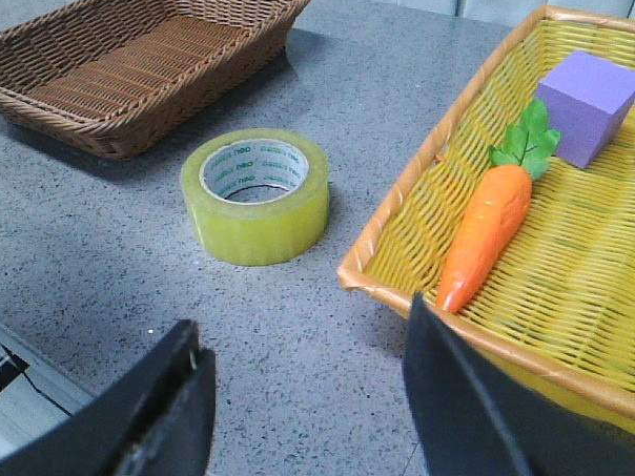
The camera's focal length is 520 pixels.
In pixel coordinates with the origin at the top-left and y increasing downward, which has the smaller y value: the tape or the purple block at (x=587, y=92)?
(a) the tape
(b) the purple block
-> (b) the purple block
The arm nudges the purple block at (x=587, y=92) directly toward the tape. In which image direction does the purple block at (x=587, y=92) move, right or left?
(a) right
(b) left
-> (b) left
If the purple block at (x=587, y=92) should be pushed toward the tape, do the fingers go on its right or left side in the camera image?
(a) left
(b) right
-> (b) right
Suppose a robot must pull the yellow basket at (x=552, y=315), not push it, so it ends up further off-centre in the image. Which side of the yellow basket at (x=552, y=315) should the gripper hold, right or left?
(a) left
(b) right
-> (b) right
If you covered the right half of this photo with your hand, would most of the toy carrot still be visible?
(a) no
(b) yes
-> (a) no
